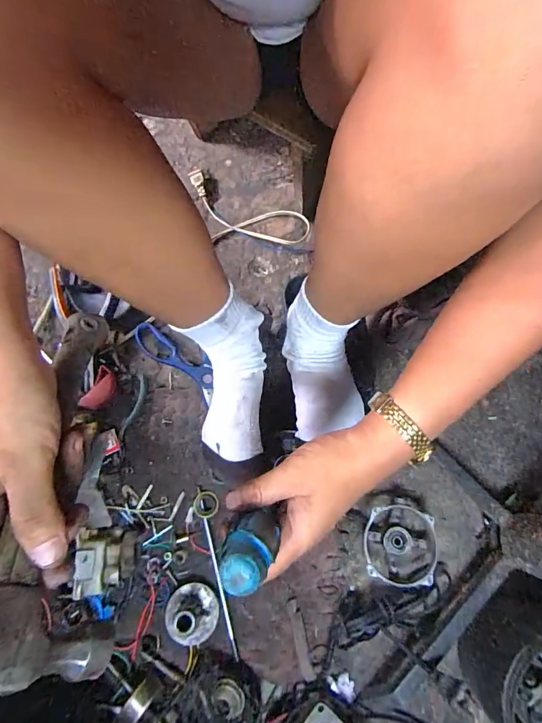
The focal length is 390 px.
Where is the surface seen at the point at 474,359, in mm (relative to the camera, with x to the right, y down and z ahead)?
(133, -1, 247)

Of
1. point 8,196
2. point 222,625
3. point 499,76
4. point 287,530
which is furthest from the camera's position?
point 222,625

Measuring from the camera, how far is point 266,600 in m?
0.466

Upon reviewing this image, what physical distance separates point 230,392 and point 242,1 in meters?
0.348

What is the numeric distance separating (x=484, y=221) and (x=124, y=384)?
482 millimetres

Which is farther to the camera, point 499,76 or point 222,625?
point 222,625

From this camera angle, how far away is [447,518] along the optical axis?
0.491 m

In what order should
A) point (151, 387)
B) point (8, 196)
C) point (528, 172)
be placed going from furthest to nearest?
1. point (151, 387)
2. point (8, 196)
3. point (528, 172)

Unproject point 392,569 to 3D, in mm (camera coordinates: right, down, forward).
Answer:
(143, 242, 459)

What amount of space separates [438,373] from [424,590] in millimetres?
337

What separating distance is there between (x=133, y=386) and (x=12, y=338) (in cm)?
32.9

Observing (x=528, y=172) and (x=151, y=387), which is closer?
(x=528, y=172)

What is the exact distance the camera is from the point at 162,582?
48.4cm

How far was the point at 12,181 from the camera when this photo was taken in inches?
8.88

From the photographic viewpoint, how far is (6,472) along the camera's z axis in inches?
7.97

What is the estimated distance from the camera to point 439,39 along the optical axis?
126 millimetres

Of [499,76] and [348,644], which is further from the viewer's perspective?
[348,644]

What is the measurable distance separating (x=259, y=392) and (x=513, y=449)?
350mm

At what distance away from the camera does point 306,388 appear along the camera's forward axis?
45.2 cm

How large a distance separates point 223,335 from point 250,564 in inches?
9.83

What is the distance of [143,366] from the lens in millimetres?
564

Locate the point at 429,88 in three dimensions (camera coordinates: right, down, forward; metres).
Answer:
(0.058, -0.099, 0.135)

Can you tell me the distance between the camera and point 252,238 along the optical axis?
1.996 feet
